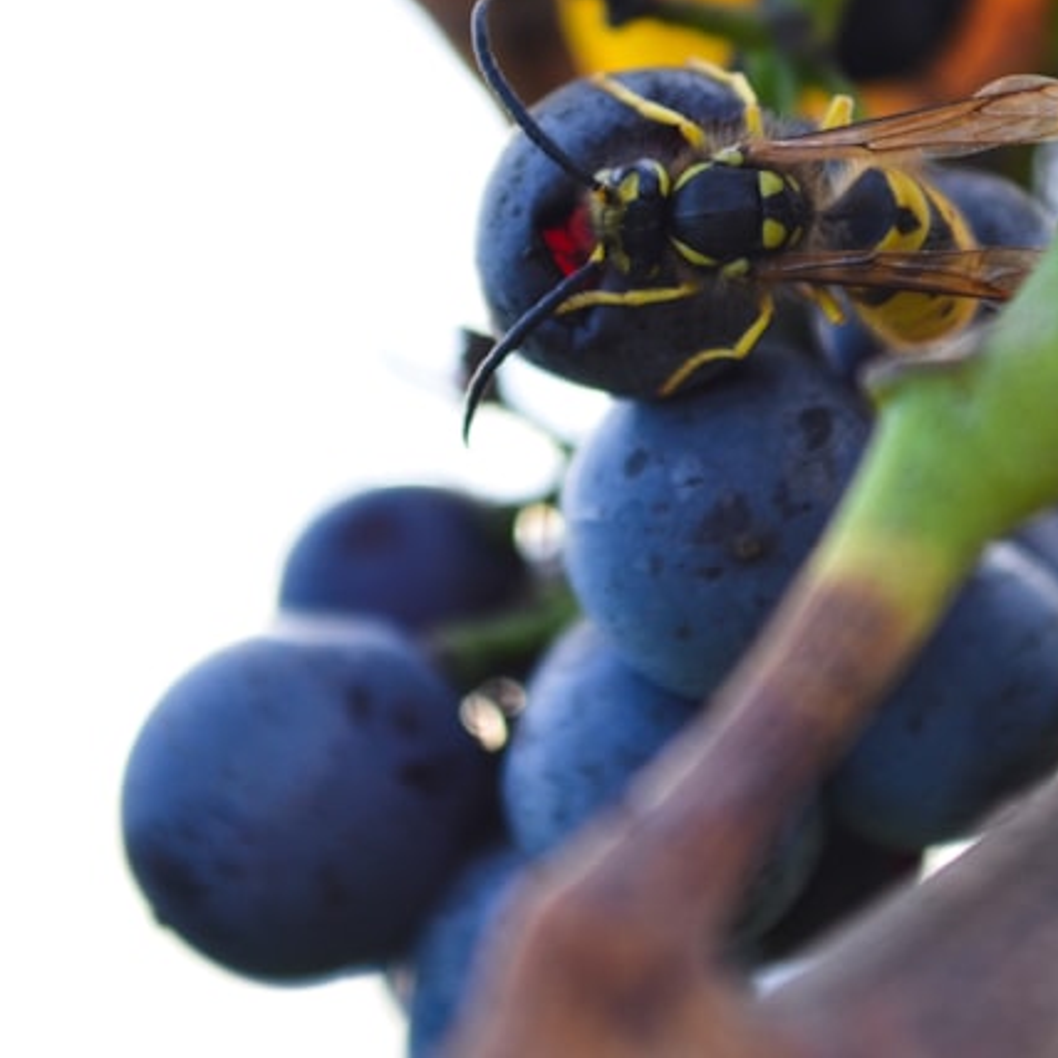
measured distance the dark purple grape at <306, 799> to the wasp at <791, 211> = 3 centimetres.
